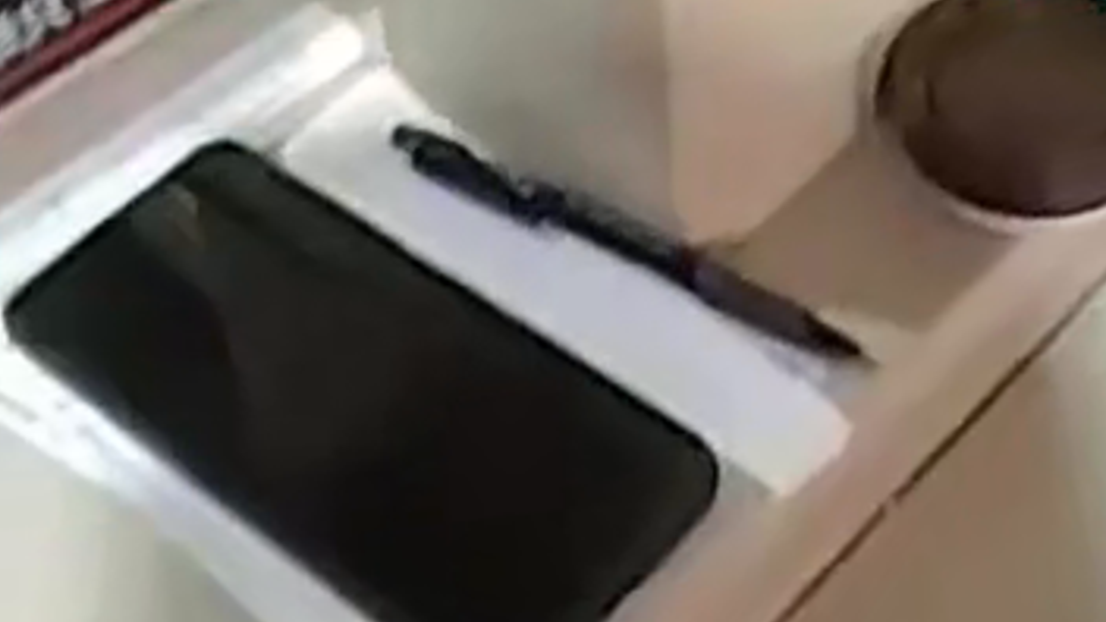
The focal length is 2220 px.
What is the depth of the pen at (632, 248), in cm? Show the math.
Edge pixels: (392, 135), (866, 356)
True span across the view ≈ 12.9 cm
Span in the image = √((866 - 392)² + (356 - 135)²) = 523 px
Depth = focal length · true span / span in the image = 2220 · 12.9 / 523 = 54.8 cm
